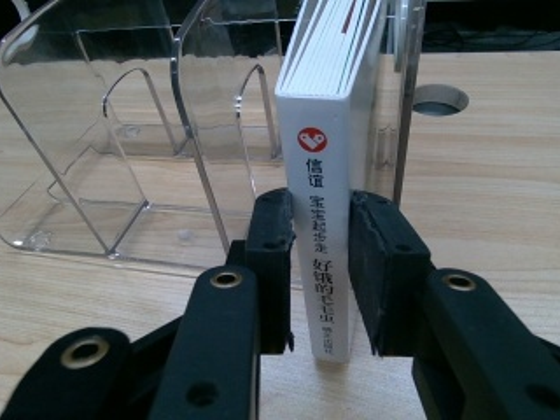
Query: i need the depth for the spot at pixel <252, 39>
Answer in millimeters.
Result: It's about 212 mm away.
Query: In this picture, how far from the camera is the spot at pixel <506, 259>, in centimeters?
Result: It's 20 cm away.
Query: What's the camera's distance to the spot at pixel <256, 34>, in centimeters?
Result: It's about 22 cm away.
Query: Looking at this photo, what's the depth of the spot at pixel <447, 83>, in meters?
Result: Approximately 0.32 m.
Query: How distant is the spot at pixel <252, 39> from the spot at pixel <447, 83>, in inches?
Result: Looks like 8 in.
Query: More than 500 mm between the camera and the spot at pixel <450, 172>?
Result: nope
